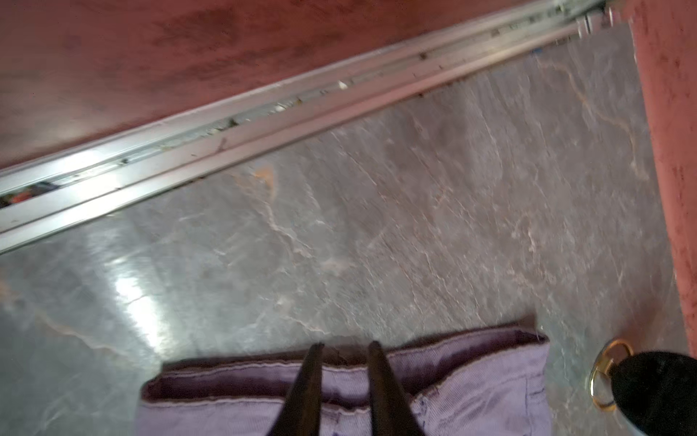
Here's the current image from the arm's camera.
Operator: Where along the depth axis is pixel x=127, y=273, counting from the camera?
Robot: 14.7 cm
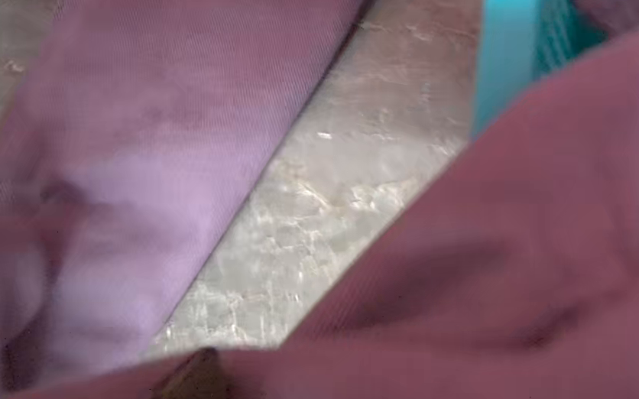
Operator: Where along the depth axis is pixel x=201, y=357, counting from the camera?
Robot: 10.6 cm
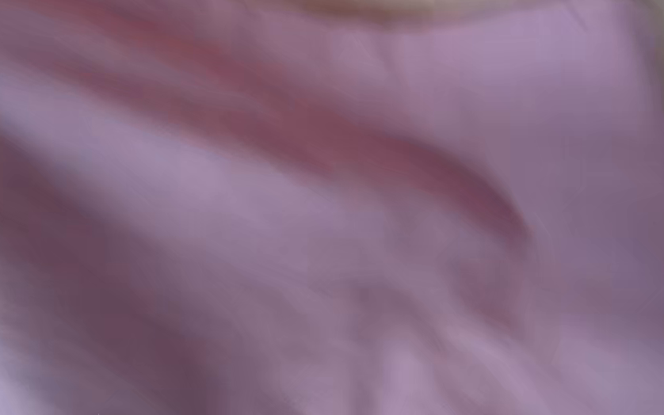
Operator: Where along the depth axis is pixel x=457, y=17, counting from the camera?
Robot: 29.6 cm
